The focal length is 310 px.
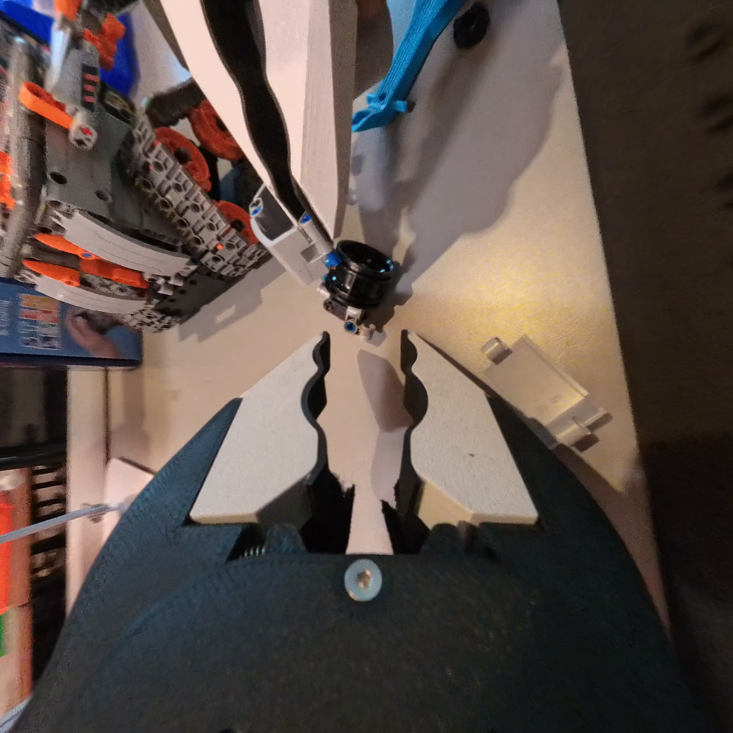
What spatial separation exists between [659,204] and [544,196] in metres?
0.041

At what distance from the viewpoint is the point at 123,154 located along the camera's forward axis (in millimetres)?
168

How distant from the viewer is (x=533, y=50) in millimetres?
127

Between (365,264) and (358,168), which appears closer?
(365,264)

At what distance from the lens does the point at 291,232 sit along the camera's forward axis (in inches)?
4.70

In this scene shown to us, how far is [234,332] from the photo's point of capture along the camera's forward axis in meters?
0.239

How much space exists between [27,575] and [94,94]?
1.707 m

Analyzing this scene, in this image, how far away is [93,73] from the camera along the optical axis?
152mm

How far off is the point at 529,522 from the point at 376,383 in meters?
0.109

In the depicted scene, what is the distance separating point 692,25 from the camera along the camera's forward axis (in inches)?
3.43

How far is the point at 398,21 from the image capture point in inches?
6.46

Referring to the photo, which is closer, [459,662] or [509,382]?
[459,662]

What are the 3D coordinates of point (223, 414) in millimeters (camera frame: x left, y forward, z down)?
(41, 87, 14)

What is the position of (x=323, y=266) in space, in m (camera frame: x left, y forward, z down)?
(0.019, 0.135, -0.044)

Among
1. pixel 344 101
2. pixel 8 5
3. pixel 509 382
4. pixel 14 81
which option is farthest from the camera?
pixel 8 5

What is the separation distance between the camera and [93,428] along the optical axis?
415 millimetres

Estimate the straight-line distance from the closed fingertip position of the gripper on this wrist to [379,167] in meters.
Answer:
0.095

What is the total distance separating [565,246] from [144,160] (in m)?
0.208

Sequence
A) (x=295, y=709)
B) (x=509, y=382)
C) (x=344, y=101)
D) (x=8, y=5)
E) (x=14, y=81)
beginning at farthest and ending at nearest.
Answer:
(x=8, y=5) > (x=14, y=81) > (x=509, y=382) > (x=344, y=101) > (x=295, y=709)

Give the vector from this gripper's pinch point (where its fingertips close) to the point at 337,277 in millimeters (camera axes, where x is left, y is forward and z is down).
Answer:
(13, -14, -24)

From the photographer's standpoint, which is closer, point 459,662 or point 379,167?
point 459,662

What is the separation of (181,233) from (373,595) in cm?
21.3

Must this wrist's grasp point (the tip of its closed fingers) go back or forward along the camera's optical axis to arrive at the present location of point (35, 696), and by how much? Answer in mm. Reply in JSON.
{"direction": "back", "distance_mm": 110}

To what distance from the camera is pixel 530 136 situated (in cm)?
12.6

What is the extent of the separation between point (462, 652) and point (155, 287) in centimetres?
26.5

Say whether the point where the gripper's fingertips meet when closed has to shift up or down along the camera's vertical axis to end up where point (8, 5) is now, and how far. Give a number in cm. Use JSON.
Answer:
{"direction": "up", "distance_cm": 31.8}

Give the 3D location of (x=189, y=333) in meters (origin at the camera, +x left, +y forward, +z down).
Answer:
(0.161, 0.278, -0.030)
